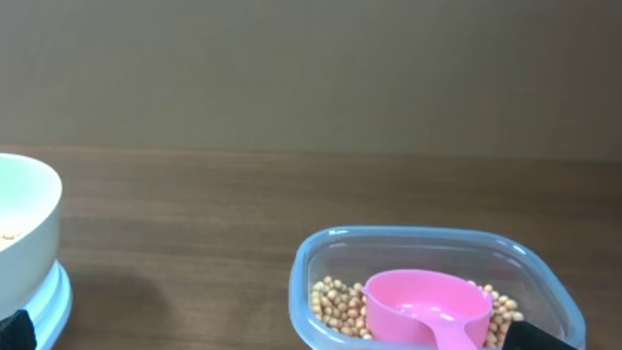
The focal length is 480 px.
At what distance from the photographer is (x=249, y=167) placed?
592 mm

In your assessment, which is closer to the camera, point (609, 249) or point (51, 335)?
point (51, 335)

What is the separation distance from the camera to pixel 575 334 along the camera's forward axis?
0.270 m

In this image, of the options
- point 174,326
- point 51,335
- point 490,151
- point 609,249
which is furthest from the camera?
point 490,151

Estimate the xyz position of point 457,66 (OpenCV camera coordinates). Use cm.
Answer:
(17.2, -12.9, 58.7)

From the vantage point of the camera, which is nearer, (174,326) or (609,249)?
(174,326)

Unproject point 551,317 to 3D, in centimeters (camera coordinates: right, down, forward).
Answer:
(13.9, 8.3, 29.5)

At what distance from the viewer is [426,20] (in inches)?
22.10

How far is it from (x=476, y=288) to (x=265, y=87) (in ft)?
1.207

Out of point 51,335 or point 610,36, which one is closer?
point 51,335

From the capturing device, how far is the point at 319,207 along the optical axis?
511mm

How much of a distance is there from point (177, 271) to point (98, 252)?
80mm

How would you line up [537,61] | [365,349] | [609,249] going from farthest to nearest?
[537,61] > [609,249] > [365,349]

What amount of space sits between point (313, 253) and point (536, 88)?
0.417m

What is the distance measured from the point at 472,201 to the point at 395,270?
24.0 cm

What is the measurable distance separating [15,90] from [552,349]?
26.43 inches

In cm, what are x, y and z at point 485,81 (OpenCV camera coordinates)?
(20.8, -11.3, 59.6)

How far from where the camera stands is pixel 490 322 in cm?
32.4

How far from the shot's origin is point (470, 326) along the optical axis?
0.273 metres

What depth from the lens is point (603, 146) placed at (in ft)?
2.097

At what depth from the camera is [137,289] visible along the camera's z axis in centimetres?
38.1

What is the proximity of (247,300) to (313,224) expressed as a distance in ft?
0.416

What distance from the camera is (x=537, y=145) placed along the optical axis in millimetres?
636
